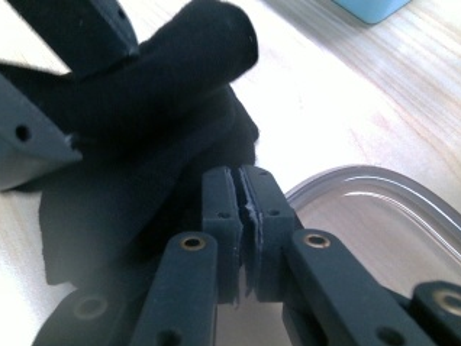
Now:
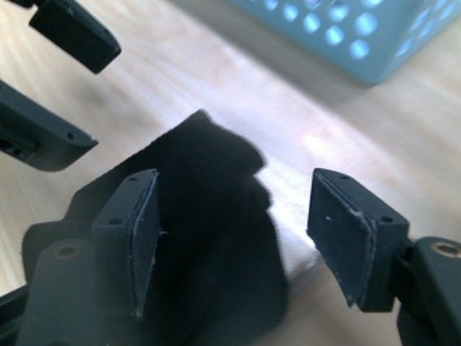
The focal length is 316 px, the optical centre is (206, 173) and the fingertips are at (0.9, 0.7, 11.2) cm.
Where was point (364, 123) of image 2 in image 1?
[359, 63]
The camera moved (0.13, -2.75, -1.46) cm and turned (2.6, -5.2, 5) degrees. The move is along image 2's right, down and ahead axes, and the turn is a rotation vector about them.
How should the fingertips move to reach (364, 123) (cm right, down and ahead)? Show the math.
Same point in image 1: (359, 63)
Lens distortion: small
With the camera's turn undone = (359, 63) rotated by (-2.6, 5.2, -5) degrees = (383, 59)
Parallax in y = 59 − 123 = -64 px
Pixels from centre = 59 − 173 = -114 px
Depth = (focal length × move down − pixels from centre × move ahead) / parallax = (316 × (-2.75) − (-114) × (-1.46)) / (-64) = (-869 − 166.44) / (-64) = -1035.44 / (-64) = 16.2 cm
Right of the camera = (x − centre x) × depth / focal length = (364 − 206) × 16.2 / 316 = 8.1 cm
Down from the camera = (y − centre y) × depth / focal length = (123 − 173) × 16.2 / 316 = -2.6 cm
From the fingertips = (right, down, depth) − fingertips = (8.1, -2.6, 16.2) − (0.9, 0.7, 11.2) = (7.2, -3.3, 5.0) cm
Would the fingertips close on that exact spot? no
